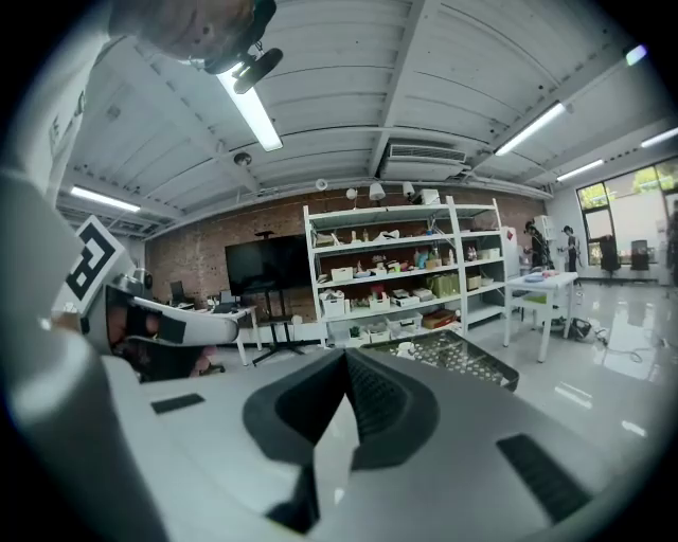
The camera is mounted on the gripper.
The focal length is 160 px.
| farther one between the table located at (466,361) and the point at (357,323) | The point at (357,323). |
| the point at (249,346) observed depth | 2.44 m. |
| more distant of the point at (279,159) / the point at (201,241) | The point at (201,241). |
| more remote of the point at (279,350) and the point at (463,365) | The point at (279,350). |
